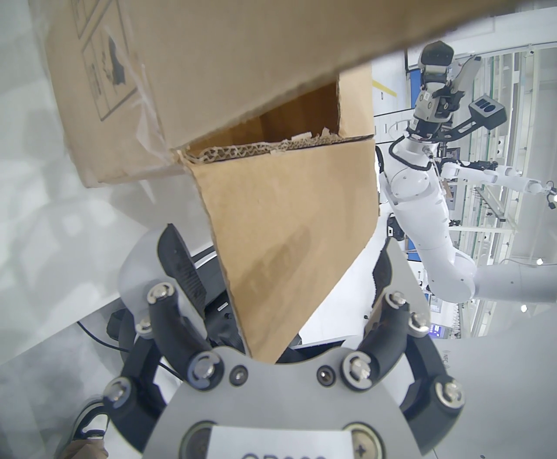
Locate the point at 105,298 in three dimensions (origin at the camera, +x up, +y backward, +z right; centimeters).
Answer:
(-6.4, -18.6, -16.7)

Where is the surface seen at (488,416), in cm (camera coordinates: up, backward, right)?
(-25.6, -24.3, 27.7)

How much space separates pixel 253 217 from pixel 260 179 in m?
0.02

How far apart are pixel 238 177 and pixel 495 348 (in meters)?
0.49

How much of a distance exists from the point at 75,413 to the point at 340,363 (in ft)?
3.36

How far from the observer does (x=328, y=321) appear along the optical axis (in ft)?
7.59

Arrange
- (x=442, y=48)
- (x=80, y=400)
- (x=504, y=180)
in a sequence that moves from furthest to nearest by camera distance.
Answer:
(x=504, y=180), (x=80, y=400), (x=442, y=48)

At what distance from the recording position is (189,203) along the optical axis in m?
0.25

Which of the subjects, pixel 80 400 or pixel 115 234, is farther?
pixel 80 400

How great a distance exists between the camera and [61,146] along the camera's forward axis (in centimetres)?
15.6

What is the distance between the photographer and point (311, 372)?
61 mm

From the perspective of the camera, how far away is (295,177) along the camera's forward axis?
0.13 m

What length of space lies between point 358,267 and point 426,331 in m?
3.27

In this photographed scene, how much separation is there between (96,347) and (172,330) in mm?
886

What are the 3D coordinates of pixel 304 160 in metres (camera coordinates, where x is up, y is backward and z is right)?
(0.046, -0.137, 0.013)

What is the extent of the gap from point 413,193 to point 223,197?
1.541 ft

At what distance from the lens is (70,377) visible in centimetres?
58.6

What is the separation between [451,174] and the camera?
1690mm

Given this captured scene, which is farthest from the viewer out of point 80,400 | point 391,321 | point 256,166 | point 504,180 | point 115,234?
point 504,180

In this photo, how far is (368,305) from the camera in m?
3.61

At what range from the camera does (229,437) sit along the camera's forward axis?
0.165ft

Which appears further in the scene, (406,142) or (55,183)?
(406,142)

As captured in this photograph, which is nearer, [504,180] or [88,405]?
[88,405]
